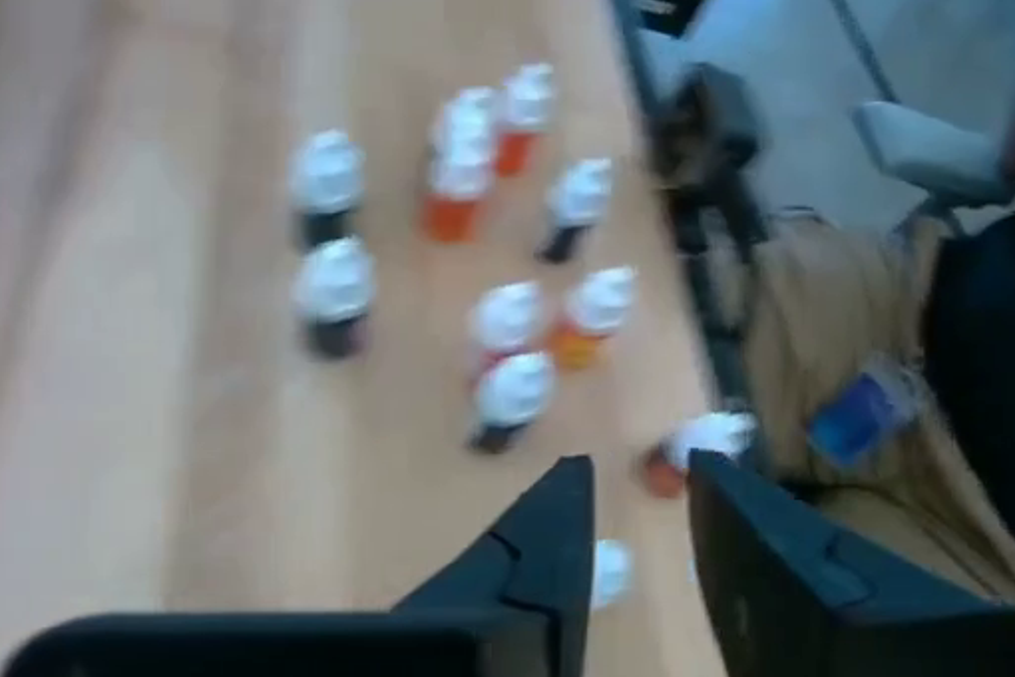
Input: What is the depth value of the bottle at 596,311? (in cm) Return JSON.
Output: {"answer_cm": 21.2}
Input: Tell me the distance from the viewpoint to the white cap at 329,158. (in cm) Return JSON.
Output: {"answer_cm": 19.4}
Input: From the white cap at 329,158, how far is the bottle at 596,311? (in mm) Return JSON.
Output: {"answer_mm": 94}
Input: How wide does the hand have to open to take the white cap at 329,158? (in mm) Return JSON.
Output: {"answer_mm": 20}
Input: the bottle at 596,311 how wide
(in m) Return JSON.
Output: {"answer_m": 0.020}
